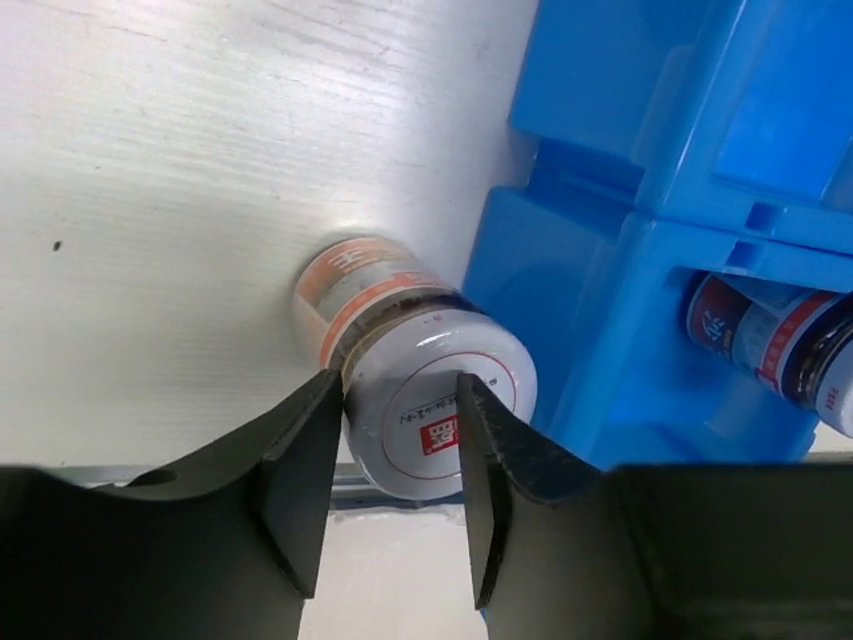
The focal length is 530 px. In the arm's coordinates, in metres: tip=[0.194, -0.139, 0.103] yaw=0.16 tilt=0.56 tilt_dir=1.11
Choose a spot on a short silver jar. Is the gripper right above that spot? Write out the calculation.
Short silver jar: at (427, 434)
Spot straight below the gripper: (397, 383)
Gap right in the picture ~ 0.007 m
Gap up in the picture ~ -0.015 m
Picture right, in the arm's axes = (cos(yaw), sin(yaw)) = (cos(0.16), sin(0.16)) = (0.987, 0.159)
Picture up, in the arm's axes = (-sin(yaw), cos(yaw)) = (-0.159, 0.987)
Move = gap right * picture right + gap up * picture up = 0.007 * (0.987, 0.159) + (-0.015) * (-0.159, 0.987) = (0.009, -0.014) m
Target = tip + move = (0.194, -0.139) + (0.009, -0.014) = (0.203, -0.153) m
Length of the move = sqrt(0.009**2 + (-0.014)**2) = 0.017 m
Lined up (within 0.02 m)? 0.017 < 0.02, so yes
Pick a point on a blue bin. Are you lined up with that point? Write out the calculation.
Blue bin: at (640, 160)
Spot straight below the gripper: (397, 383)
Gap right in the picture ~ 0.063 m
Gap up in the picture ~ 0.060 m
Picture right, in the arm's axes = (cos(yaw), sin(yaw)) = (cos(0.16), sin(0.16)) = (0.987, 0.159)
Picture up, in the arm's axes = (-sin(yaw), cos(yaw)) = (-0.159, 0.987)
Move = gap right * picture right + gap up * picture up = 0.063 * (0.987, 0.159) + 0.060 * (-0.159, 0.987) = (0.053, 0.069) m
Target = tip + move = (0.194, -0.139) + (0.053, 0.069) = (0.247, -0.070) m
Length of the move = sqrt(0.053**2 + 0.069**2) = 0.087 m
Lined up (within 0.02 m)? 0.087 >= 0.02, so no
